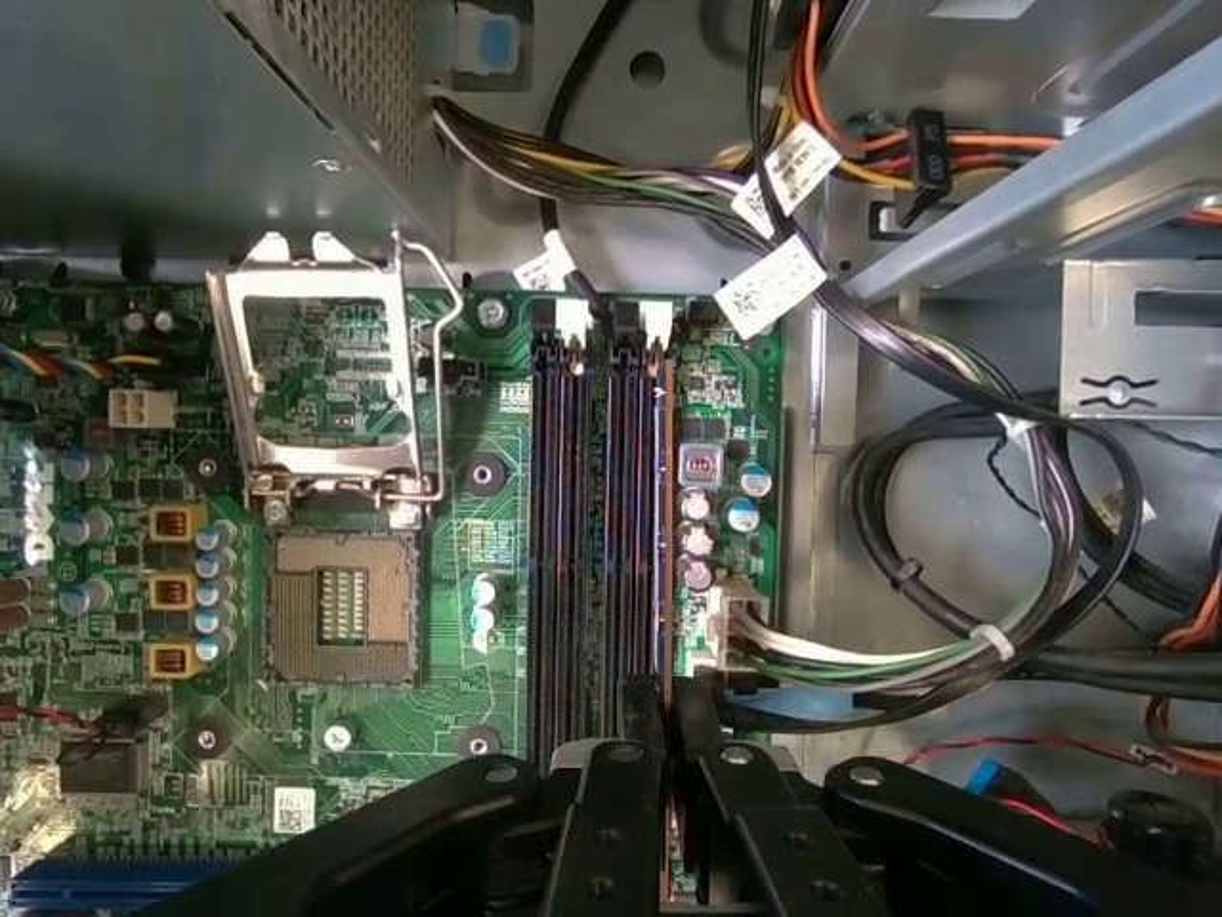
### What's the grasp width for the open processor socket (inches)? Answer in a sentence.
It measures about 1.6 in.

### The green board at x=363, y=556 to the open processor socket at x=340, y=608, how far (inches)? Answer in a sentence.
I'd say 0.6 in.

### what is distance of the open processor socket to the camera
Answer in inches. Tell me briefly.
Approximately 8.1 in.

